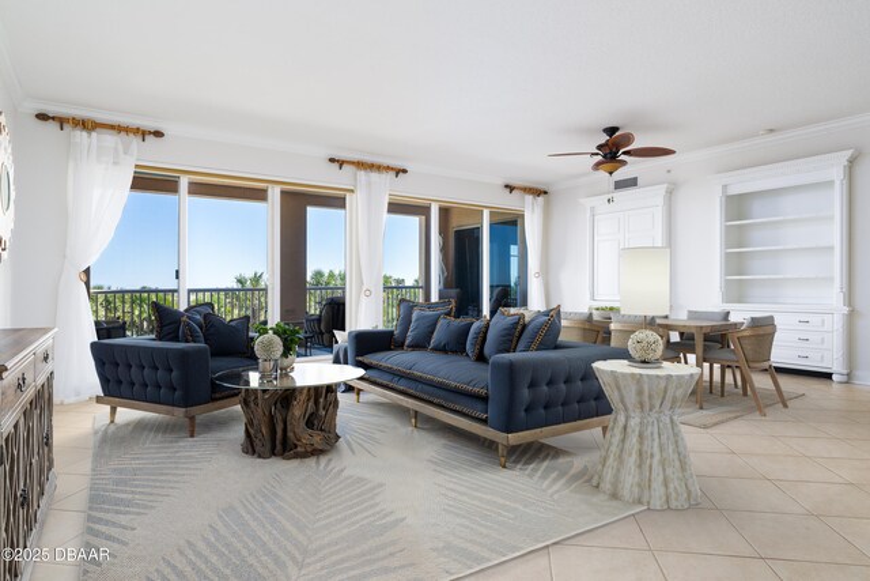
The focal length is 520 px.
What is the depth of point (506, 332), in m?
3.636
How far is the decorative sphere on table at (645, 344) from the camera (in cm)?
274.4
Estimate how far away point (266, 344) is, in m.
3.463
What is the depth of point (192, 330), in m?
4.023
